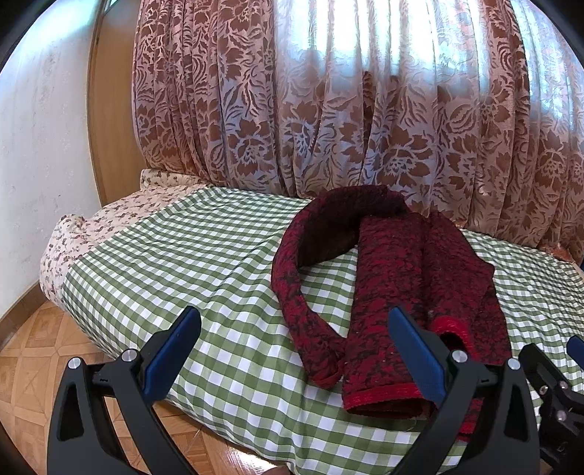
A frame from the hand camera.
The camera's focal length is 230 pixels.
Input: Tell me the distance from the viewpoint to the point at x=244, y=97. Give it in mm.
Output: 538 mm
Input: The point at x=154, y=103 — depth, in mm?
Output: 612 mm
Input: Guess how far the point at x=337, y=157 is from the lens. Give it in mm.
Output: 569 mm
